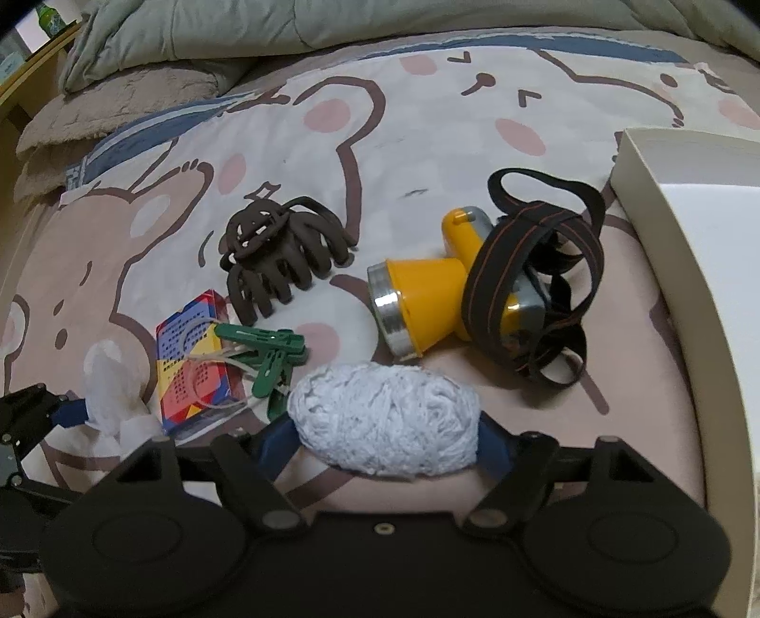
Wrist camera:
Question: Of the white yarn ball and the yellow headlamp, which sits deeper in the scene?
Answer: yellow headlamp

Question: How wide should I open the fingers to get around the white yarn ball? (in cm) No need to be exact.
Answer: 4

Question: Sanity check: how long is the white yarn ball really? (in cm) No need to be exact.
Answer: 7

